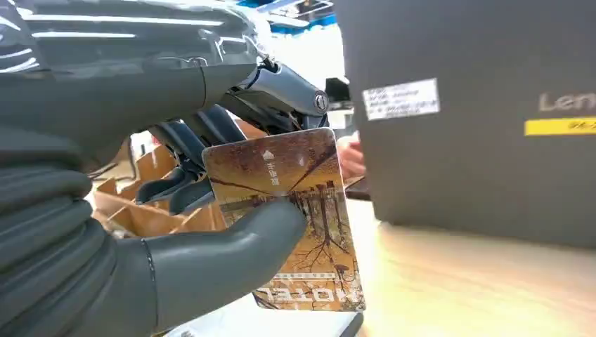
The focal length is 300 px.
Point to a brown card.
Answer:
(309, 203)

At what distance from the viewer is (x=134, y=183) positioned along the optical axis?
1.149ft

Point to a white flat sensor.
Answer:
(281, 324)
